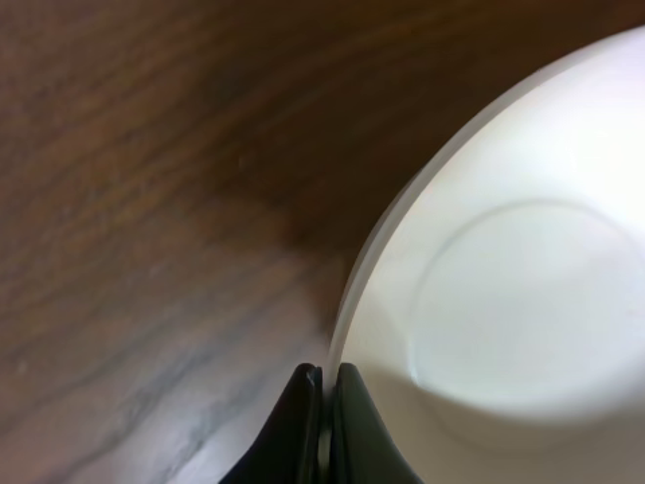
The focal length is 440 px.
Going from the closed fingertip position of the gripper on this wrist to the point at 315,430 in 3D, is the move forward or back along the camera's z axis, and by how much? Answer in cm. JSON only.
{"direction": "back", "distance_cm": 2.4}

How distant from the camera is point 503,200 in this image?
0.434 feet

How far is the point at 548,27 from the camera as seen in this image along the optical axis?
0.475 feet

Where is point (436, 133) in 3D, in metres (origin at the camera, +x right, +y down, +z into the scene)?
(0.038, -0.036, 0.145)

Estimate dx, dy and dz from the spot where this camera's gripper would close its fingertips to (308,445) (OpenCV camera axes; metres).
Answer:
(-0.002, -0.003, -0.029)

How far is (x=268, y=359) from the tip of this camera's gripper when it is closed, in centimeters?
5.6

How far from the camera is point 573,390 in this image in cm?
14.5

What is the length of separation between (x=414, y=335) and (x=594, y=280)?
0.204 ft

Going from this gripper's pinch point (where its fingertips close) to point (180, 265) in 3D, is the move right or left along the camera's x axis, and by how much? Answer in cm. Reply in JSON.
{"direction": "left", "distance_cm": 4.5}

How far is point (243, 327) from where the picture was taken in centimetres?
14.6

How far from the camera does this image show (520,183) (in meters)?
0.13

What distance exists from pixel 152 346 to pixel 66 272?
0.04 m

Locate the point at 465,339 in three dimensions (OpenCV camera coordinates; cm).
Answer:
(4.6, 3.1, 14.1)

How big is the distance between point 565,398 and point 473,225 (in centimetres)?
6.8

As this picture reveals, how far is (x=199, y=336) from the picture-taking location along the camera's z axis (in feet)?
0.47

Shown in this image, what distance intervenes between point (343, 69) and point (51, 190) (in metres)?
0.10

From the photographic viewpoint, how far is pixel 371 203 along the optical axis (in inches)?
5.72

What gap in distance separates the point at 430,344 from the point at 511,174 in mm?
58

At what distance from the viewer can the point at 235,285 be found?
0.472 feet

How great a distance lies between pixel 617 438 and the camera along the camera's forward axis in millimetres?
143

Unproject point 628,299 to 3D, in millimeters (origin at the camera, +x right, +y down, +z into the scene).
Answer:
(101, 19, 143)

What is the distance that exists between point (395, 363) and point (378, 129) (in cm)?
7.5
